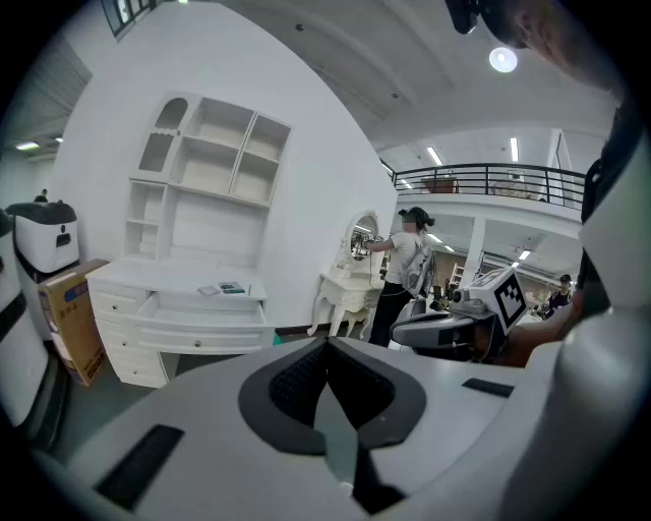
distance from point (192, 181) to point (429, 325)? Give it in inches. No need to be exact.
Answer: About 58 in.
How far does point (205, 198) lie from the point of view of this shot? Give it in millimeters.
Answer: About 945 mm.
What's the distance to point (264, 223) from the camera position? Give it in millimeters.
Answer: About 1081 mm.
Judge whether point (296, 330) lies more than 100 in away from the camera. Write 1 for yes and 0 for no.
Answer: 0
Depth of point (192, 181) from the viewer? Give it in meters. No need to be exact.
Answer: About 0.85 m.
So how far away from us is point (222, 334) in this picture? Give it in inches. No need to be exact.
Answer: About 19 in.
